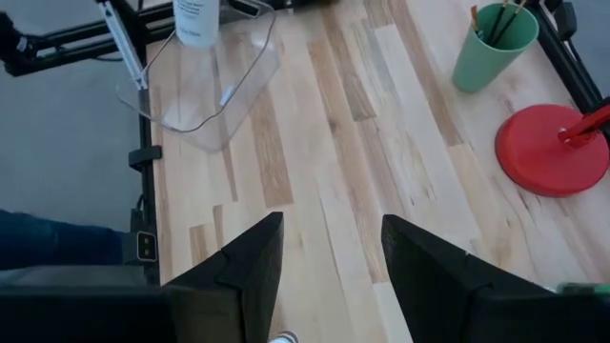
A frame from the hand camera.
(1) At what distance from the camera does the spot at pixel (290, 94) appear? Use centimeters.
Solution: 56.9 cm
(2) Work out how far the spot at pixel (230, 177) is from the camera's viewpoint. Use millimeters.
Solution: 528 mm
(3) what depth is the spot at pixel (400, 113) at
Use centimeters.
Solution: 53.6 cm
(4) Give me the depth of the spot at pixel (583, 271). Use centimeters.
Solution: 43.2 cm
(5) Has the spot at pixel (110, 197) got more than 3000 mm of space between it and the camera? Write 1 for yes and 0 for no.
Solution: 0
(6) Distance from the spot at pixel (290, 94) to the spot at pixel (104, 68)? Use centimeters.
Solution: 171.4 cm
